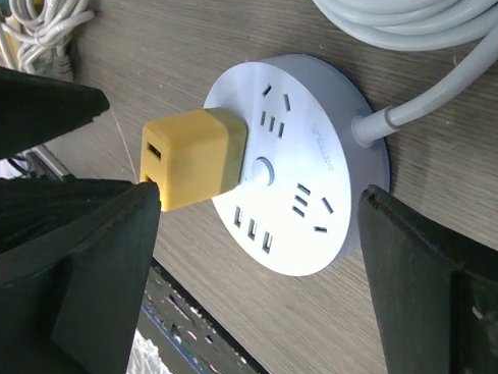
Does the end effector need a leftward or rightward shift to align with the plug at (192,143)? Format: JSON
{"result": "left"}
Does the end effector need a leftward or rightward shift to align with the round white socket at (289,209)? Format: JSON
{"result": "right"}
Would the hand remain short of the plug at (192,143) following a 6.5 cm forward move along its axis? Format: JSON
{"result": false}
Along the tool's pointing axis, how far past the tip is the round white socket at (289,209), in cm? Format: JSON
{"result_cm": 2.7}
